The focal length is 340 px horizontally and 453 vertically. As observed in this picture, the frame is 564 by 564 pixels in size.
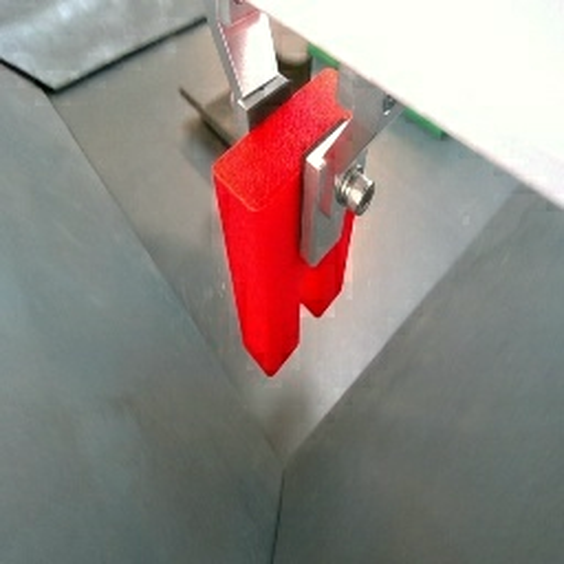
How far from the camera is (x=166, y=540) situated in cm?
16.0

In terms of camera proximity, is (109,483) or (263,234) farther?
(109,483)

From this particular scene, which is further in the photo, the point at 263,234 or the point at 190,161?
the point at 190,161

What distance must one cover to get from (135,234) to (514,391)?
0.33 m

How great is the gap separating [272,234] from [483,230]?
0.30 metres

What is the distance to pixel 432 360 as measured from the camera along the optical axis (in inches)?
9.05

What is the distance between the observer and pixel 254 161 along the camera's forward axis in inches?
4.66

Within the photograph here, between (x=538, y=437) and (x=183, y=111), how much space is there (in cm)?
44.8

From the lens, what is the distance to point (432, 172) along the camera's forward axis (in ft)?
1.27

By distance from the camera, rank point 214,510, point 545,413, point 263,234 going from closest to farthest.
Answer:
point 263,234, point 545,413, point 214,510

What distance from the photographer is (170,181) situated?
393 millimetres

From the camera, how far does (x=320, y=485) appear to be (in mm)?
207

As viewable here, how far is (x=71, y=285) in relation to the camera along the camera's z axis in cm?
23.9

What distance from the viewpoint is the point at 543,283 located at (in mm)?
222

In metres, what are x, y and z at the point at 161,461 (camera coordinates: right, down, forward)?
(-0.062, 0.074, 0.187)

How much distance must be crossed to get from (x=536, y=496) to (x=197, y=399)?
0.18m

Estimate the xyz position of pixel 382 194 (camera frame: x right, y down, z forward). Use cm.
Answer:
(11.6, -7.1, 37.3)

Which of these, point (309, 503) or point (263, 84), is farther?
point (309, 503)

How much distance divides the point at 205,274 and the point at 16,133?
221 millimetres

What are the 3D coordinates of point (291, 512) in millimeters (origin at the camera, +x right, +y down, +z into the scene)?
(10, 104, 205)

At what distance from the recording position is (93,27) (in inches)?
19.77

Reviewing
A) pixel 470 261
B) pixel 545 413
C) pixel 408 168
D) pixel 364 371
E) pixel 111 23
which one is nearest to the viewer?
pixel 545 413

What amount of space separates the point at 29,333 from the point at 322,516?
18.2 cm
